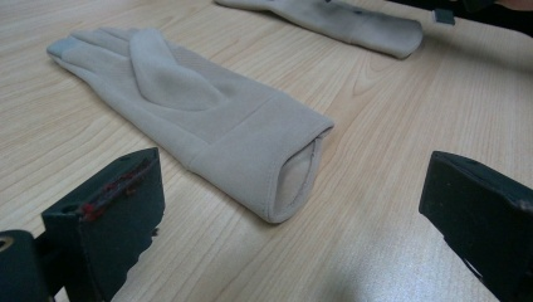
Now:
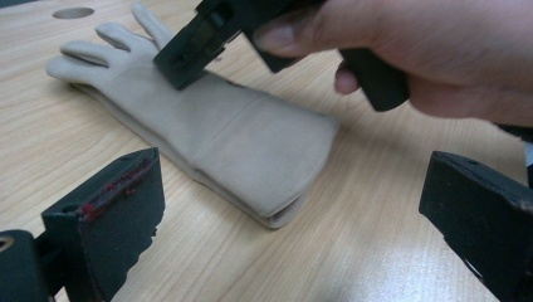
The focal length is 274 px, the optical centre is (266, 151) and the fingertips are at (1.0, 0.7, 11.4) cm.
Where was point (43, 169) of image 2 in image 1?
[25, 157]
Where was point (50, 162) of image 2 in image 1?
[33, 151]
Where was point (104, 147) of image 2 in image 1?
[93, 134]
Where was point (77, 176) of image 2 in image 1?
[62, 166]
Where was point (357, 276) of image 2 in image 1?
[364, 275]
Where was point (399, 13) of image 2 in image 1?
out of view
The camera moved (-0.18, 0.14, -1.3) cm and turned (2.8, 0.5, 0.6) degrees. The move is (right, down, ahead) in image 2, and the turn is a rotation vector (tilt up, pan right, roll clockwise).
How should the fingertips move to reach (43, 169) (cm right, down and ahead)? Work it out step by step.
Same point in image 1: (25, 157)
Lens distortion: small
With the camera's turn undone = (25, 157) rotated by (-2.8, -0.5, -0.6) degrees = (20, 173)
Disparity in x = 20 − 43 = -23 px
Pixels from centre = 20 − 266 = -246 px
Depth = (focal length × move right − pixels from centre × move ahead) / disparity = (274 × (-0.18) − (-246) × (-1.3)) / (-23) = (-49.32 − 319.8) / (-23) = -369.12 / (-23) = 16.0 cm
Right of the camera ≈ -13.2 cm
Down from the camera ≈ 1.1 cm
Offset = (right, down, depth) − fingertips = (-13.2, 1.1, 16.0) − (1.0, 0.7, 11.4) = (-14.2, 0.4, 4.6) cm
If I closed now, would that point be between the fingertips? no
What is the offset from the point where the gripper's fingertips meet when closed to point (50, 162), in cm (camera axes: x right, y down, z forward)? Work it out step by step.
Same point in image 1: (33, 151)
Lens distortion: small
With the camera's turn undone = (33, 151) rotated by (-2.8, -0.5, -0.6) degrees = (29, 167)
Disparity in x = 29 − 50 = -21 px
Pixels from centre = 29 − 266 = -237 px
Depth = (focal length × move right − pixels from centre × move ahead) / disparity = (274 × (-0.18) − (-237) × (-1.3)) / (-21) = (-49.32 − 308.1) / (-21) = -357.42 / (-21) = 17.0 cm
Right of the camera ≈ -13.6 cm
Down from the camera ≈ 0.7 cm
Offset = (right, down, depth) − fingertips = (-13.6, 0.7, 17.0) − (1.0, 0.7, 11.4) = (-14.6, 0.0, 5.6) cm
If I closed now, would that point be between the fingertips? no
